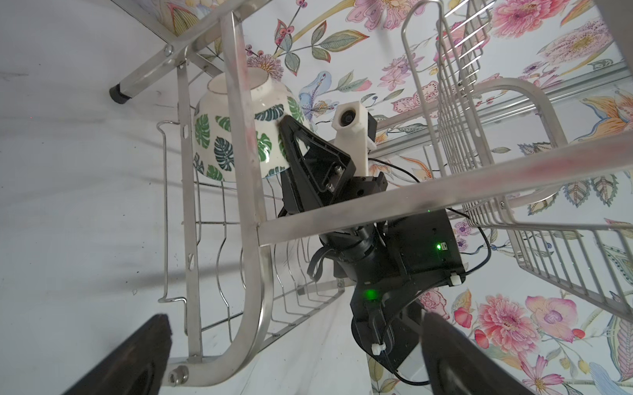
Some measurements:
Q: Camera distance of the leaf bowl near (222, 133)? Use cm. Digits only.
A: 19.4
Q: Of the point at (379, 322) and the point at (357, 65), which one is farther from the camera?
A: point at (357, 65)
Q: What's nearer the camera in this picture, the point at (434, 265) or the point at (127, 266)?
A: point at (127, 266)
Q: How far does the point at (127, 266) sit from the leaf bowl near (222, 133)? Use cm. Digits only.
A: 14.0
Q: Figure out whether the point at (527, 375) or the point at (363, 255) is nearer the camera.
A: point at (363, 255)
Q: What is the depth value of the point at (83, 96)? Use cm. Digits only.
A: 21.0
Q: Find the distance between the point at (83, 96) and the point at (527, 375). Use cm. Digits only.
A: 92.7
